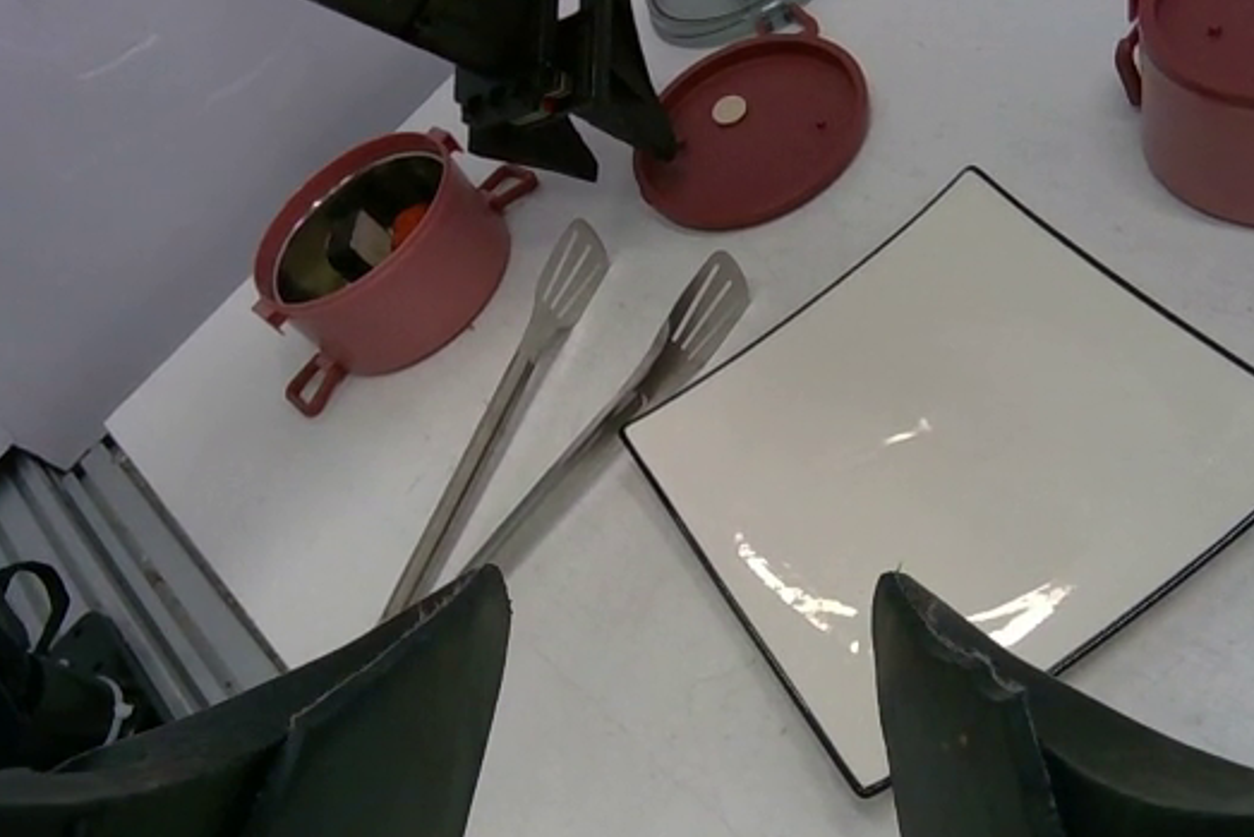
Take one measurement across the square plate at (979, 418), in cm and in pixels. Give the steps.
True span ≈ 21.4 cm
Opposite edges: (746, 625), (1162, 308)
Span in pixels = √((1162 − 746)² + (625 − 308)²) = 523 px
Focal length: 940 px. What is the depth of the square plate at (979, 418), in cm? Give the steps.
Depth = focal length × true span ÷ span in pixels = 940 × 21.4 ÷ 523 = 38.5 cm
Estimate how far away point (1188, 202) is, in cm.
42.1
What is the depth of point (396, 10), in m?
0.408
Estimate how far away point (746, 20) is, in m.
0.615
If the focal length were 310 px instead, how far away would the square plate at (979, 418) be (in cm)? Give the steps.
Depth = focal length × true span ÷ span in pixels = 310 × 21.4 ÷ 523 = 12.7 cm
